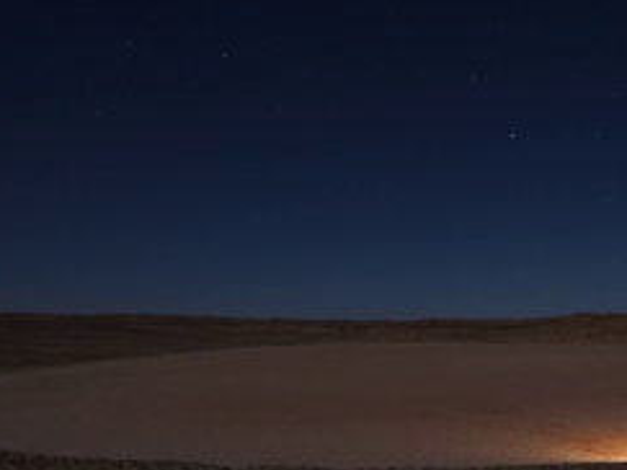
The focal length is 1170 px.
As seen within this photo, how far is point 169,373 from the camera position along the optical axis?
60.3 m

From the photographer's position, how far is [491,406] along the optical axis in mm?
41980

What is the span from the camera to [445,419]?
38608mm

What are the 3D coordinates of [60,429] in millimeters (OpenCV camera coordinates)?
(-7188, 5632, 36022)

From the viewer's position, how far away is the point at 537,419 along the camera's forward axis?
37.8 m

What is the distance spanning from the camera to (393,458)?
1161 inches

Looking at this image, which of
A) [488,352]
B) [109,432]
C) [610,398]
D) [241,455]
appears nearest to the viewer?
[241,455]

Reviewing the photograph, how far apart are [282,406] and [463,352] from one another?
3098cm

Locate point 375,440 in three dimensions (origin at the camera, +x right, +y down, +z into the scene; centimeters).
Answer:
(181, 581, 3356)

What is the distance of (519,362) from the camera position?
62369mm

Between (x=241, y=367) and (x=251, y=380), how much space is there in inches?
324

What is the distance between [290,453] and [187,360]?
40.3 m

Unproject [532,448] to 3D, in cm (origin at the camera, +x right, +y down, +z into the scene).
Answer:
(586, 571, 3102)

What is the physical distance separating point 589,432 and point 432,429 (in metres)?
4.79

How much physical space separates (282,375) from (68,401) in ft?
48.0

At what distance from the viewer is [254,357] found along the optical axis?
7213cm

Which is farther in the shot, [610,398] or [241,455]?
[610,398]

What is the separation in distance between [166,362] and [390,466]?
4178 centimetres

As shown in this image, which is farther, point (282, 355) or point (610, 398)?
point (282, 355)

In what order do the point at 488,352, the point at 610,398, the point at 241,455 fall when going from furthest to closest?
the point at 488,352 → the point at 610,398 → the point at 241,455

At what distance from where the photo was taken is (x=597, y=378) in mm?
51967

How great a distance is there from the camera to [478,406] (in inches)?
1659
